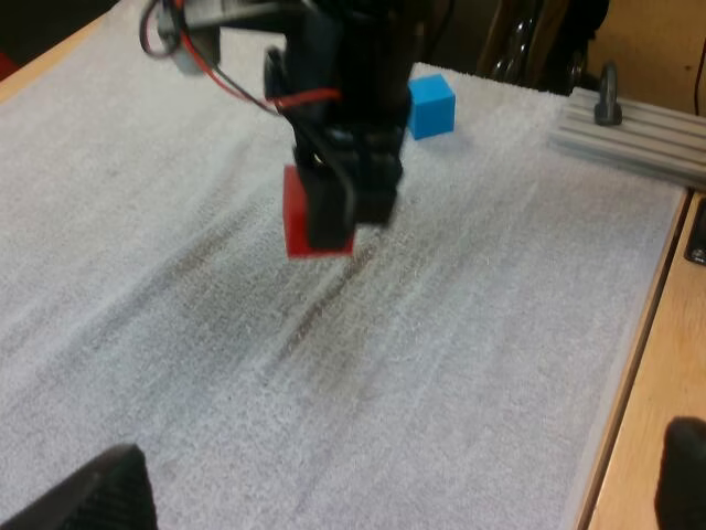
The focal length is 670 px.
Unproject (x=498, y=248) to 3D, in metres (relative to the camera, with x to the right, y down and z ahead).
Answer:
(0.099, -0.021, 0.507)

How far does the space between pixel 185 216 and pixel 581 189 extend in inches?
12.67

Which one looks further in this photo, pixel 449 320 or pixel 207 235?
pixel 207 235

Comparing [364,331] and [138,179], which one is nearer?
[364,331]

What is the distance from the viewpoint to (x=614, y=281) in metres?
0.480

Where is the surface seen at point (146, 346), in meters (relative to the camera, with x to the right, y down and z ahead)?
(-0.153, 0.048, 0.469)

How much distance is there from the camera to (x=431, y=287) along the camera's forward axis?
0.486 meters

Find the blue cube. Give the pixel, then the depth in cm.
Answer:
(432, 106), 59.3 cm

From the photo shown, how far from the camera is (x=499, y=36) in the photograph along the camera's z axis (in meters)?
1.161

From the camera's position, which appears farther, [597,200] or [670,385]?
[597,200]

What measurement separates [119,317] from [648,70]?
1370 mm

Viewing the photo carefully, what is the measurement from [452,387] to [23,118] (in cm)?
50.2

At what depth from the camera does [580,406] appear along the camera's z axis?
417mm

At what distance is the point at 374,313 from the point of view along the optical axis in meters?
0.474

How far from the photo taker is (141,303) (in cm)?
49.5

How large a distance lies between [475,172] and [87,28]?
1.623 ft

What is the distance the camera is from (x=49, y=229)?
1.816 ft

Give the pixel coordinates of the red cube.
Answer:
(297,225)

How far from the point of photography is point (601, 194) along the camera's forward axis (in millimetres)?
537
